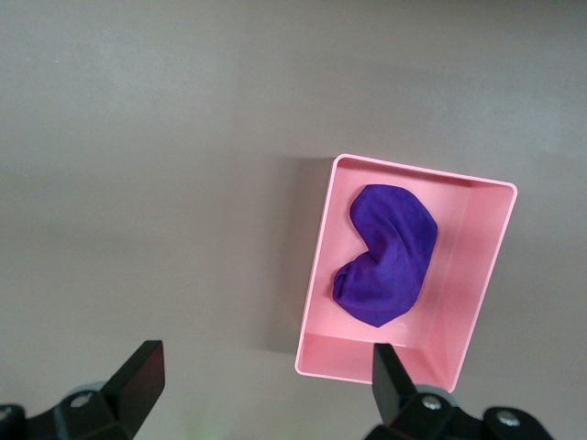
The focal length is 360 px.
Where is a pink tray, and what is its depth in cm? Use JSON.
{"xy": [470, 208], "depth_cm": 55.0}
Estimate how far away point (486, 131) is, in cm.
53.3
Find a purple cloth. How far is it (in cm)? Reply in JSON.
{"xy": [378, 286], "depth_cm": 54.9}
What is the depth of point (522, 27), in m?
0.500
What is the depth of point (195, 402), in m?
0.644
